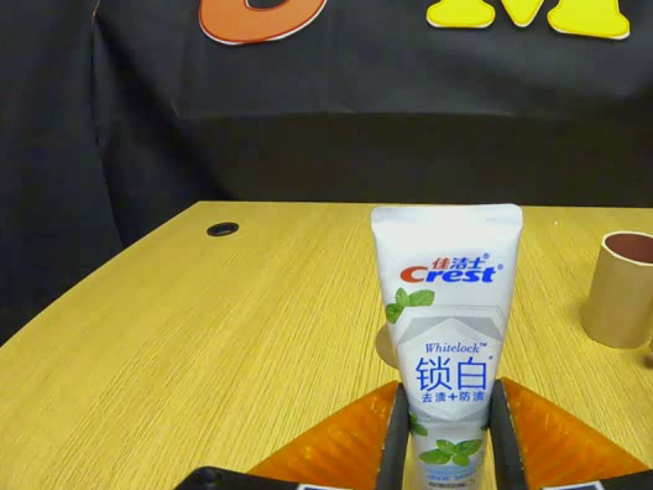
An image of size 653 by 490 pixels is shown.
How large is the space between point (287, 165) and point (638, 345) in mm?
613

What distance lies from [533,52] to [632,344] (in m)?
0.52

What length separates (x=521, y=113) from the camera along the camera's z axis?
0.54 meters

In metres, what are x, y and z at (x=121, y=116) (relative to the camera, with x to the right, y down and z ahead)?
(-0.427, -0.265, 0.673)

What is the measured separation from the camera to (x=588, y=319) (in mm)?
286

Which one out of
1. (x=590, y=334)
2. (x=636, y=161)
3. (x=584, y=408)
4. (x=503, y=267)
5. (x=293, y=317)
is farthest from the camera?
(x=636, y=161)

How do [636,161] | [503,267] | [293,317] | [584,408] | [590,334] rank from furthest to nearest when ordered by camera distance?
[636,161] > [293,317] > [590,334] > [584,408] > [503,267]

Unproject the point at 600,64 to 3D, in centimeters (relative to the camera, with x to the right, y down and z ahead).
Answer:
(42.1, -34.0, 46.4)

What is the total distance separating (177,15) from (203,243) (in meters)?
0.49

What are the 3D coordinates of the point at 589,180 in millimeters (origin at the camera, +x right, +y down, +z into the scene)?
(442, -127, 557)

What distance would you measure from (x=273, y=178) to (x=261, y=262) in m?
0.27

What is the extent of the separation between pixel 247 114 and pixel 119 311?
42.8 cm

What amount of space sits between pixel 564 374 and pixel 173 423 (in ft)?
1.01

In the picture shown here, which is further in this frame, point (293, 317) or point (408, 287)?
point (293, 317)

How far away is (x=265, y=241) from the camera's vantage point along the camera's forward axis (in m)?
0.57

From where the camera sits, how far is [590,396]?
0.23m

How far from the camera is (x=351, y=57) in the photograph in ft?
1.92

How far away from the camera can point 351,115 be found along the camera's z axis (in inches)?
24.37

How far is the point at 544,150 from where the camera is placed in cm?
56.0

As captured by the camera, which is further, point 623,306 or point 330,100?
point 330,100

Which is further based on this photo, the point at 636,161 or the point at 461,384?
the point at 636,161

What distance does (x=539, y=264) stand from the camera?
16.62 inches

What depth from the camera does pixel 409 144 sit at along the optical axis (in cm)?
62.0
